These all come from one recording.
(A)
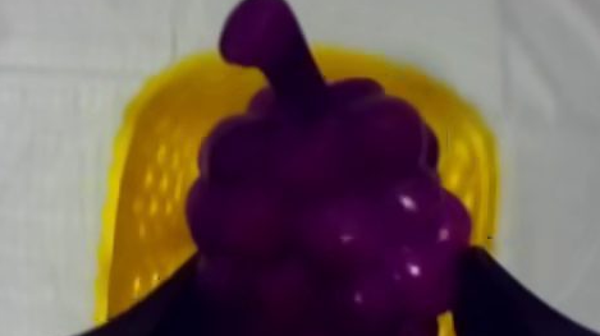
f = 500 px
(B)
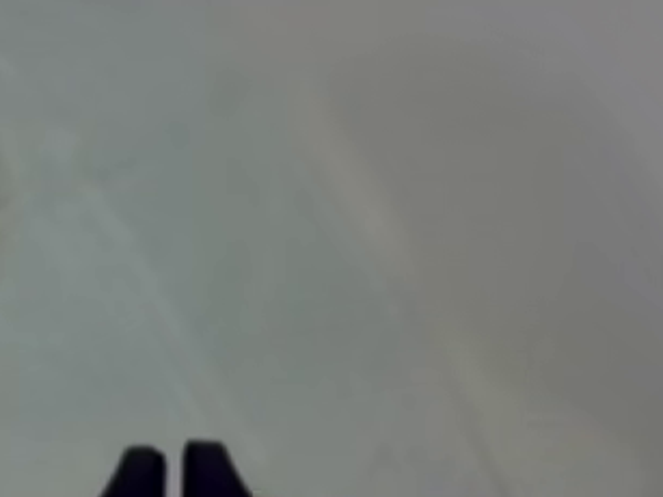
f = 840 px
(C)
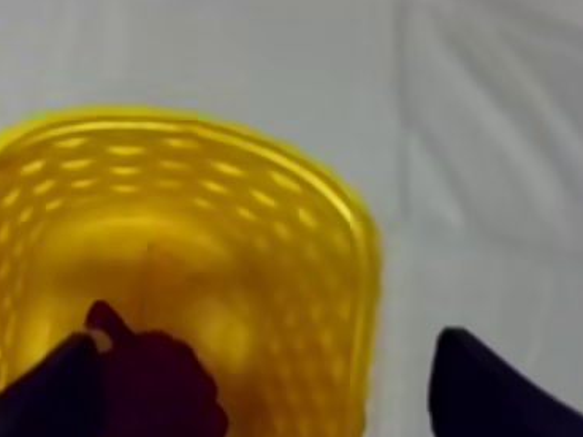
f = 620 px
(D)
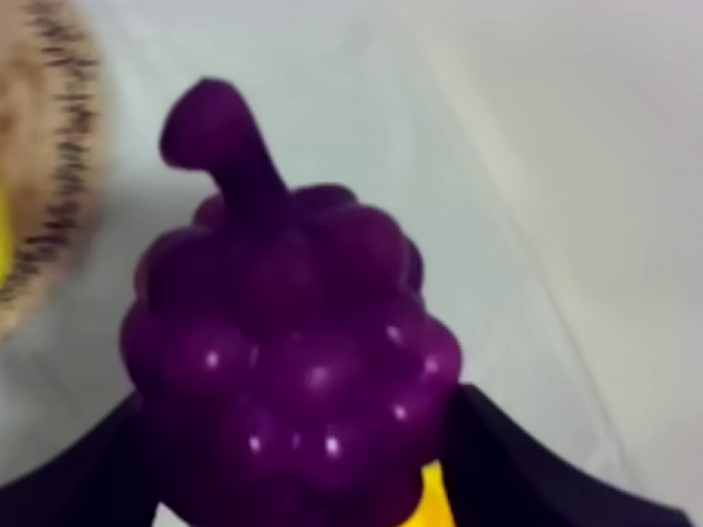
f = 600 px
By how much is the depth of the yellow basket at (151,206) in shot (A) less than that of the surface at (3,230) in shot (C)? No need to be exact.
32 mm
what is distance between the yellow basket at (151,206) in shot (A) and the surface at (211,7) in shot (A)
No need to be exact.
Approx. 172 mm
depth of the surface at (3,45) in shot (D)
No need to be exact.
Approx. 315 mm
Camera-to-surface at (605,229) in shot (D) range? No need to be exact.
Approx. 448 mm
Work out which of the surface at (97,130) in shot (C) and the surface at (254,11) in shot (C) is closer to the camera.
The surface at (97,130) in shot (C)
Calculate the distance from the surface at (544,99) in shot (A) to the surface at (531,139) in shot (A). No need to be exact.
Approx. 34 mm
